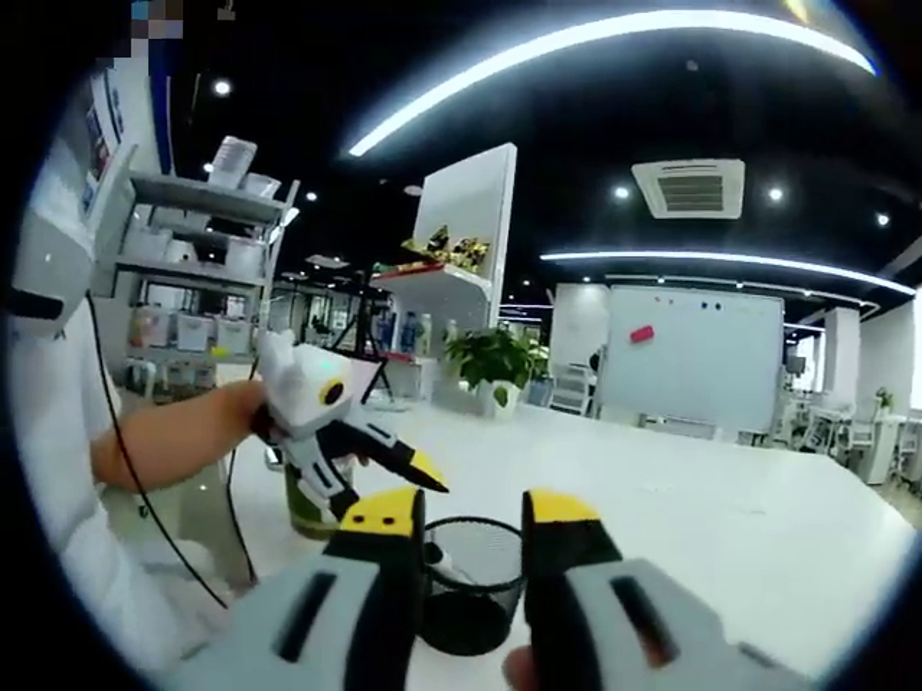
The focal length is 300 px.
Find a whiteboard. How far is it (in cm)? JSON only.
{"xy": [709, 366], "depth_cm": 104.1}
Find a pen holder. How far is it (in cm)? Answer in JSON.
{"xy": [468, 557], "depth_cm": 20.9}
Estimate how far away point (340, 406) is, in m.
0.253
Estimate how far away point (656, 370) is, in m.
1.207
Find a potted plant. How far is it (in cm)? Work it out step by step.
Position in the image: (494, 360)
Endpoints: (478, 332), (517, 399)
Apparent size = √((517 - 478)² + (399 - 332)²) = 78 px
Real size ≈ 26.6 cm
Distance = focal length · real size / apparent size = 300 · 26.6 / 78 = 102.3 cm
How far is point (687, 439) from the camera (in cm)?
85.7
